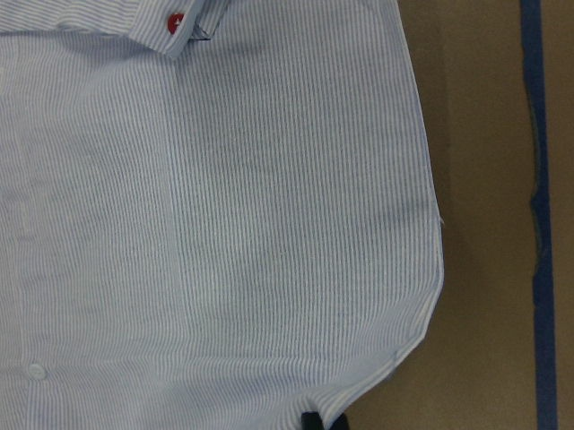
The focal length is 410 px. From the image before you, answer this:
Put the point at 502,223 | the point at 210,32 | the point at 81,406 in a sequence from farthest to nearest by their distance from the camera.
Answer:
the point at 81,406
the point at 210,32
the point at 502,223

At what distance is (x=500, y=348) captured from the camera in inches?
8.86

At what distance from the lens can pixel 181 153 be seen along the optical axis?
0.829 ft

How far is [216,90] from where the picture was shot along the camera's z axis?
248 millimetres

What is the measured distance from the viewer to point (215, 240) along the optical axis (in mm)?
252

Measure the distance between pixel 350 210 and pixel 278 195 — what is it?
4.3 centimetres

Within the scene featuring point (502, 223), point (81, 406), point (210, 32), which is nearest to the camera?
point (502, 223)

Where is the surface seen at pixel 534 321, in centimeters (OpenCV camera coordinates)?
(13.1, 5.7, 22.0)

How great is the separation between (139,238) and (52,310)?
82mm

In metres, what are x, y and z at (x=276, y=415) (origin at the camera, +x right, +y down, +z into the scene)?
(-0.004, 0.076, 0.157)

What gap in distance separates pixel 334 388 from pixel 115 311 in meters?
0.168

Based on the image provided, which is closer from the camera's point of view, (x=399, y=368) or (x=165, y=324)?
(x=399, y=368)

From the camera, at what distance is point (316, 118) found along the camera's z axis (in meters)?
0.237

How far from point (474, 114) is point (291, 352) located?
169mm

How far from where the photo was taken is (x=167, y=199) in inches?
10.02

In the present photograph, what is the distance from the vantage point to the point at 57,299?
276 millimetres

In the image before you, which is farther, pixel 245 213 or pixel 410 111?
pixel 245 213

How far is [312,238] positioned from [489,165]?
0.103 meters

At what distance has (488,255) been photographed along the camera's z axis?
0.733 feet

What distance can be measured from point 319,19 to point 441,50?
6.9 centimetres

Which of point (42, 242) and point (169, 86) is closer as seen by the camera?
point (169, 86)

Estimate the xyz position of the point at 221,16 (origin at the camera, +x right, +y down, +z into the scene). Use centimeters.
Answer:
(-3.9, -11.5, 24.1)

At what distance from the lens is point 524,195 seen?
218 millimetres
